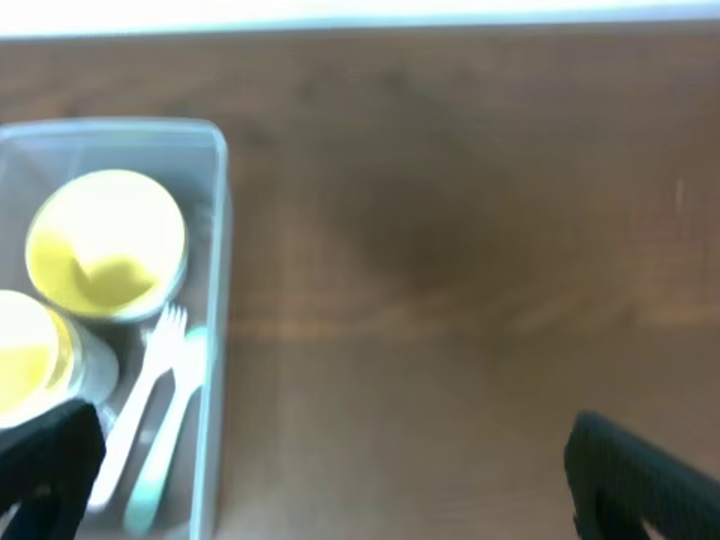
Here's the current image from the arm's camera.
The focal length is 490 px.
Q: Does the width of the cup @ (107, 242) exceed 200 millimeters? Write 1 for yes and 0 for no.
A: 0
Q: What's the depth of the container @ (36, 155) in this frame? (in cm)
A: Around 38 centimeters.
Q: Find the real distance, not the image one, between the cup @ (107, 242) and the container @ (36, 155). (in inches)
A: Looks like 3 inches.
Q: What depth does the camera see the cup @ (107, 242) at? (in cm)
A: Around 41 centimeters.
